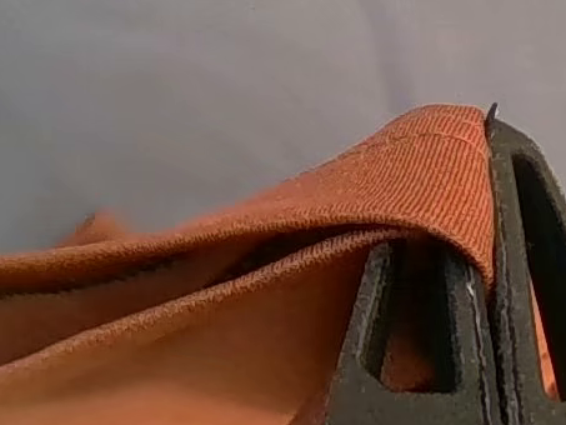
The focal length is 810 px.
### how far away is the point at (312, 19) from the camera in this shot
Tell me briefly.
Roughly 72.6cm from the viewpoint.

### How much greater is the camera distance to the point at (486, 58) than to the point at (39, 108)? Tell me briefly.
Close to 26.7cm.

### How far into the scene is the point at (133, 113), counting from the camera? Tell me briefly.
Depth: 60.3cm.

### Of the point at (9, 96) and the point at (215, 49), which has the smaller depth? Tell me briefly.
Should be the point at (9, 96).

### What is the true 3D distance from the point at (312, 19) to the point at (133, 113)? Tell me briefly.
About 20.8cm apart.

